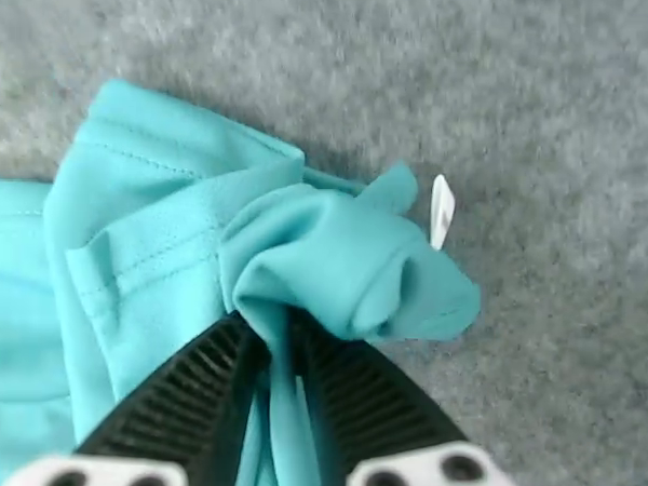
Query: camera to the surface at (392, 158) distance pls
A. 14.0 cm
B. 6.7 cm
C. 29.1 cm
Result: A
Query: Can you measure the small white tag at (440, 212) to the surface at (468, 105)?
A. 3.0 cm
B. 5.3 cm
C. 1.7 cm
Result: A
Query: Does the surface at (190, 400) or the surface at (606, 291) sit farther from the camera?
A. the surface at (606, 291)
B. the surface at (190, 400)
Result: A
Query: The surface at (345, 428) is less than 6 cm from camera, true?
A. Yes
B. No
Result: B
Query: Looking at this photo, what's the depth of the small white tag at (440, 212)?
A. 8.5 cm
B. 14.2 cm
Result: B
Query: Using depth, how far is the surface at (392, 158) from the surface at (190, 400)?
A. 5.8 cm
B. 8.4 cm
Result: B
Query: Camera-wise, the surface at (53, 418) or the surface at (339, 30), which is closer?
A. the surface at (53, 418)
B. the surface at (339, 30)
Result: B
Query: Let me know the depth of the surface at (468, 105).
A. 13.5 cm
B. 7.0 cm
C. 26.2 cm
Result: A
